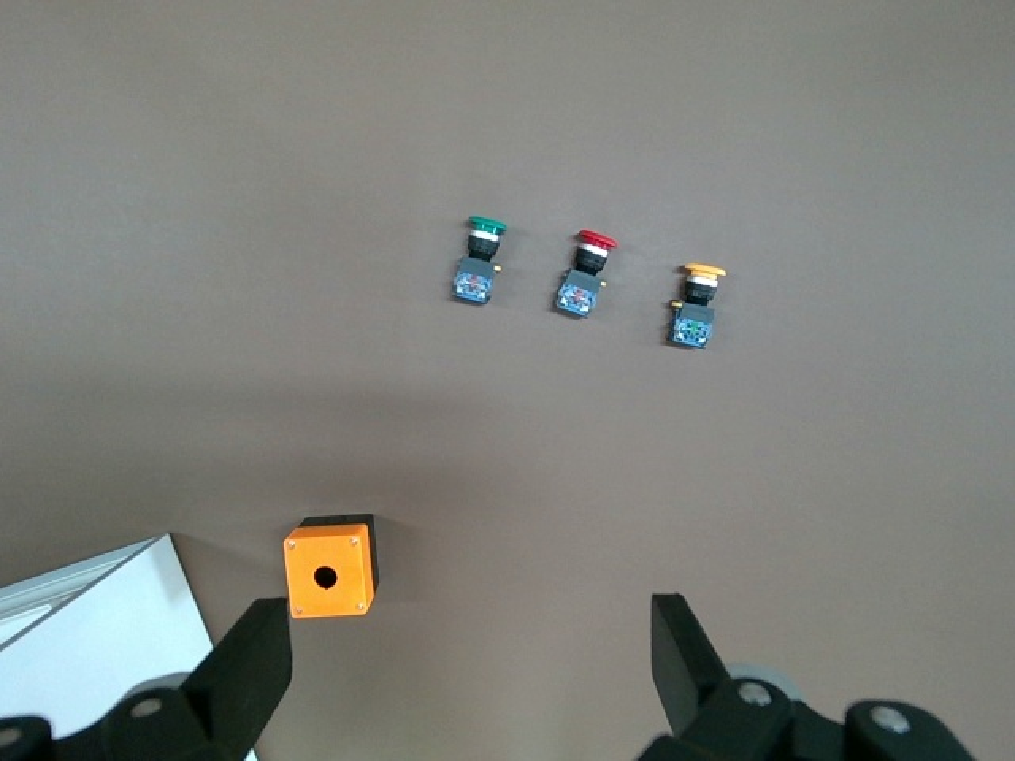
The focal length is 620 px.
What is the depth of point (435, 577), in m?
0.630
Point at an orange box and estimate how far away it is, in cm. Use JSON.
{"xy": [333, 579], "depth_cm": 57.3}
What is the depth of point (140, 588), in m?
0.547
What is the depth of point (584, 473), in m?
0.618
